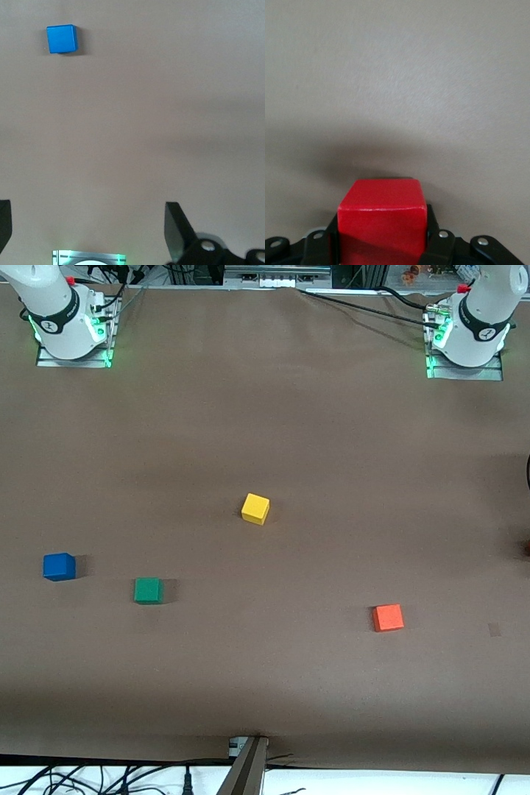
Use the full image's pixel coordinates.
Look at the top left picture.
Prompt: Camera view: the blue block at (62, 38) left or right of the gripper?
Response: Left, no doubt.

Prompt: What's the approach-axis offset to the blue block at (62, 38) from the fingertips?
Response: That'd be 0.343m.

